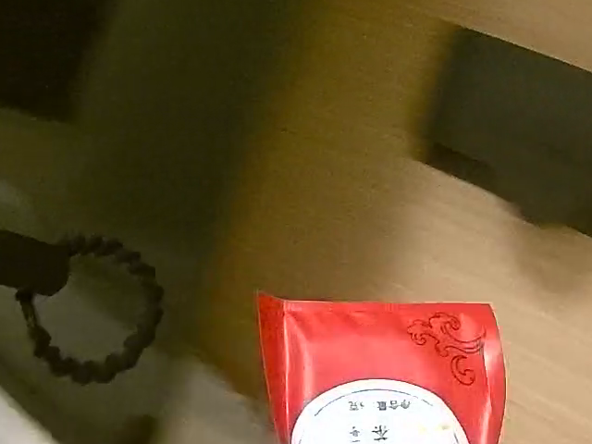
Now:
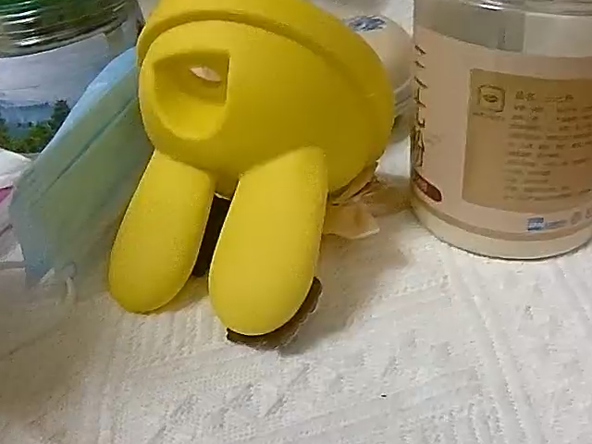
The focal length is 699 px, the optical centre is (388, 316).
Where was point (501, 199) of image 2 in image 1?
out of view
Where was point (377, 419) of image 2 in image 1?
out of view
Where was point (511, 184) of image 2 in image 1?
out of view
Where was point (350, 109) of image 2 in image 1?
out of view
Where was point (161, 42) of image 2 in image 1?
out of view
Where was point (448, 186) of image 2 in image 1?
out of view
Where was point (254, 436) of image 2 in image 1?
out of view
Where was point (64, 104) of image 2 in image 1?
out of view
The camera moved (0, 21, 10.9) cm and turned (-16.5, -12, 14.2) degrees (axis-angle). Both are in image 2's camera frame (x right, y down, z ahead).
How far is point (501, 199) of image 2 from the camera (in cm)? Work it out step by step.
Same point in image 1: out of view, so can't triangulate
Depth: about 22.0 cm
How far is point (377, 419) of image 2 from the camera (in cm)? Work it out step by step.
Same point in image 1: out of view, so can't triangulate
Depth: about 18.1 cm
